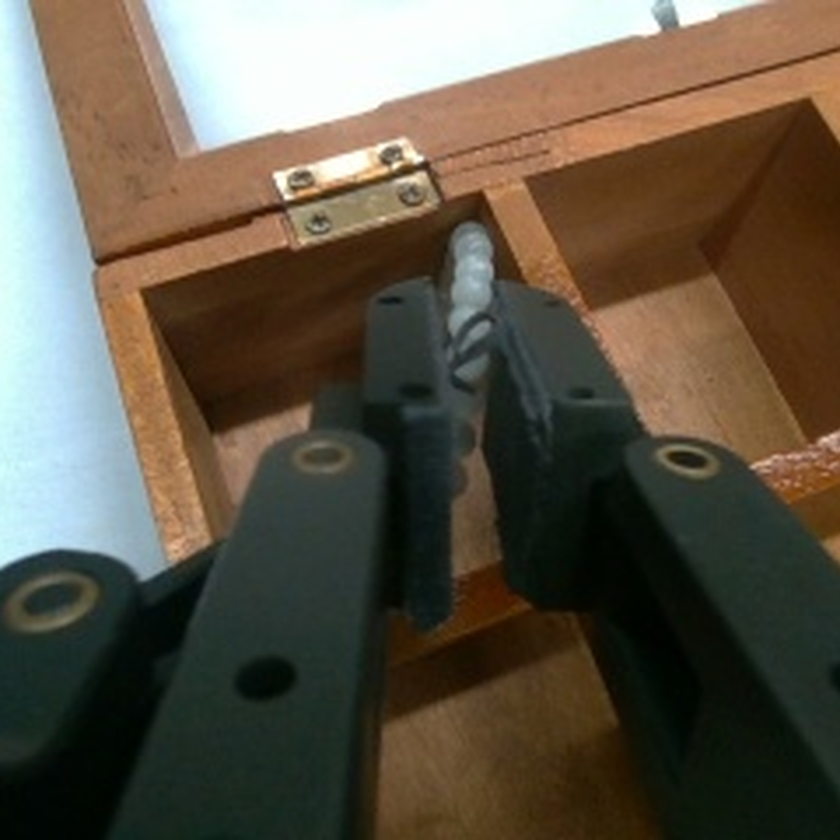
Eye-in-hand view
Find the distance between the brass hinge located at (365, 187) and the camera. In cm, please. No need to be exact. 12cm or so.
